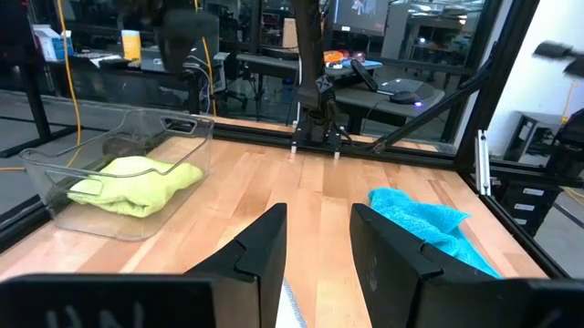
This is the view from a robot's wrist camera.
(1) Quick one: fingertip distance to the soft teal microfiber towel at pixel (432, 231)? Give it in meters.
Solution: I'd put it at 0.346 m.
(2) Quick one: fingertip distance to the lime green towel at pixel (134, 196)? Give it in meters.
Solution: I'd put it at 0.347 m.
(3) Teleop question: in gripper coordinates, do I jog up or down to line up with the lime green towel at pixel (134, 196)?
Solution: It's down in the gripper's frame.
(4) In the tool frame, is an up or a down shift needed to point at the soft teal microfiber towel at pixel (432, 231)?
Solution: You'd move down.
